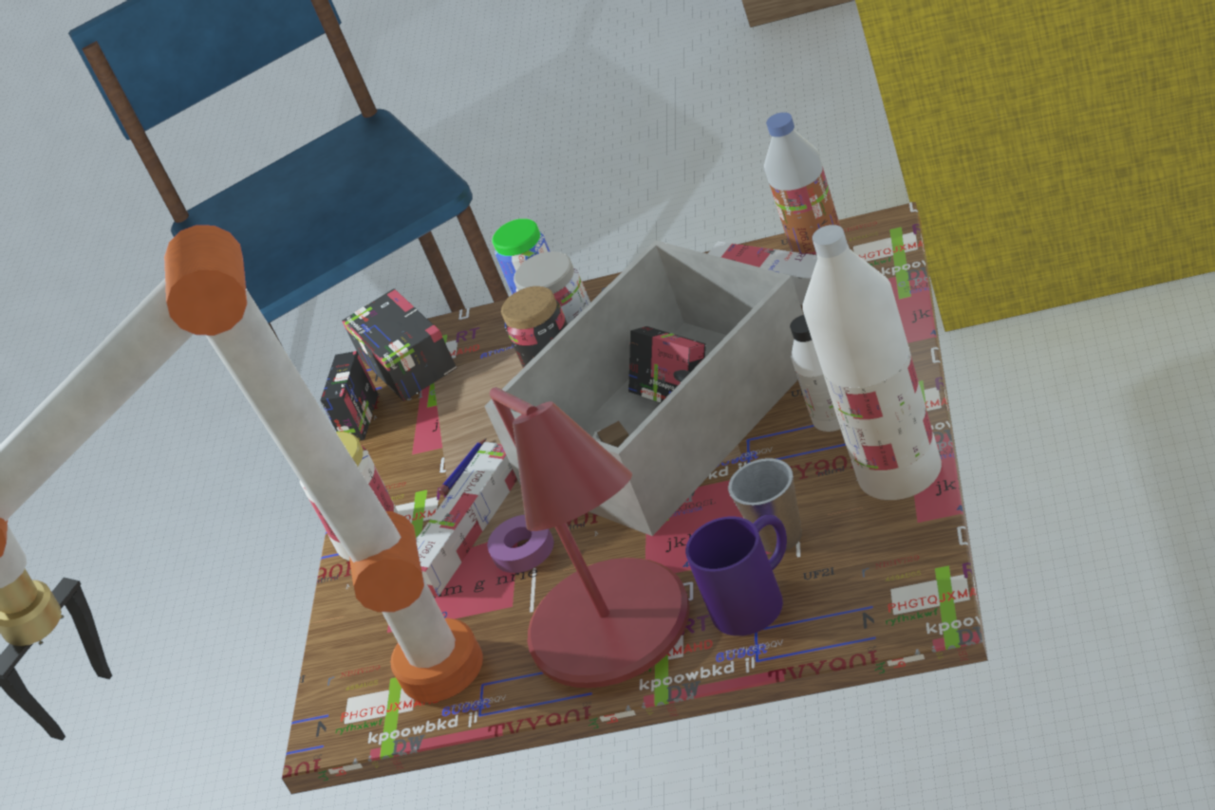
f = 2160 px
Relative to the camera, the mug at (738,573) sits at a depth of 2.07 m.
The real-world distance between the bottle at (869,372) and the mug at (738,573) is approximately 0.23 m.
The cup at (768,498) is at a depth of 2.21 m.
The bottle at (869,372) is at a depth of 2.09 m.
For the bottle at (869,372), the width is 0.09 m.
